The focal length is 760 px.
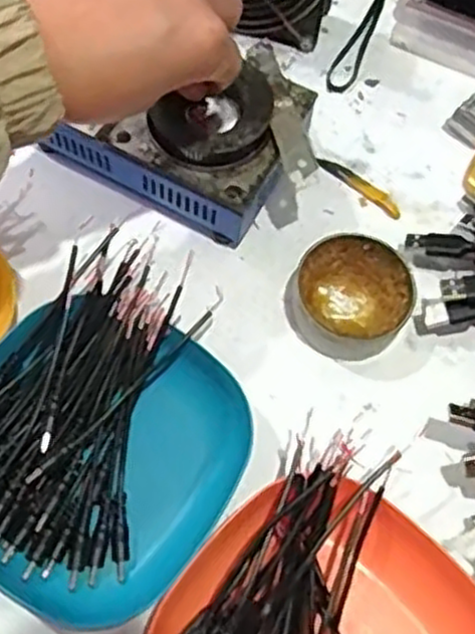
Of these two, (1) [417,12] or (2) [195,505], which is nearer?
(2) [195,505]

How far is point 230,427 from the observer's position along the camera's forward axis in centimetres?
38.3

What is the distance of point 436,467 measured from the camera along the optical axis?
15.70 inches

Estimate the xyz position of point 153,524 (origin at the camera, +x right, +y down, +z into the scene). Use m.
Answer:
(-0.041, 0.100, 0.373)

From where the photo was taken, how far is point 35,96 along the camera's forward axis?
0.958 feet

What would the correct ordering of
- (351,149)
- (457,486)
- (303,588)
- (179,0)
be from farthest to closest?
(351,149) > (457,486) > (303,588) > (179,0)

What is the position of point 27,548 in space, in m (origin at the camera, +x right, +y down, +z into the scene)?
(-0.097, 0.106, 0.356)

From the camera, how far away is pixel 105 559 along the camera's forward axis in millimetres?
366

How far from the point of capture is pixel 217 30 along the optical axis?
32.3 cm

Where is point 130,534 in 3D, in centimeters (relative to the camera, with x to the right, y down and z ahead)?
(-5.2, 10.4, 37.1)

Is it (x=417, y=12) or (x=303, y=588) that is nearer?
(x=303, y=588)

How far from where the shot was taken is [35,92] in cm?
29.1

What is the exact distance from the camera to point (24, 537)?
14.02 inches

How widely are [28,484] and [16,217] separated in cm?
16.2

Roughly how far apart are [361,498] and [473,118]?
24.8cm

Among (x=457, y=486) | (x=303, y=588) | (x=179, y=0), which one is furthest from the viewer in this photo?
(x=457, y=486)

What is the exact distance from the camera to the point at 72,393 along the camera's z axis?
14.84 inches

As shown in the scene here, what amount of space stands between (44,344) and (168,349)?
0.206ft

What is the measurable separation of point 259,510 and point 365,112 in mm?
265

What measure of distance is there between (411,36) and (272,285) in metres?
0.214

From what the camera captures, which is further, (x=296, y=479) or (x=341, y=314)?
(x=341, y=314)

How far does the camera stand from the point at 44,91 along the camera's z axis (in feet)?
0.960

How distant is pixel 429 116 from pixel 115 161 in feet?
0.677
